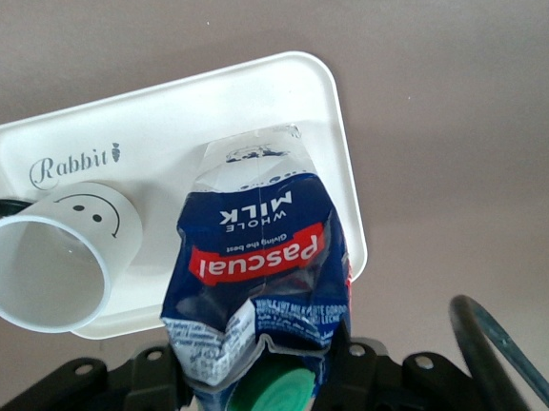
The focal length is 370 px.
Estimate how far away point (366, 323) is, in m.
0.385
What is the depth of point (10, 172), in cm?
31.1
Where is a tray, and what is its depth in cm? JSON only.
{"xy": [137, 142], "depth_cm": 30.8}
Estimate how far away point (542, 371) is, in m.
0.415
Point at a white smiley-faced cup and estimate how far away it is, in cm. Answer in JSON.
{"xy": [54, 258], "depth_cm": 31.2}
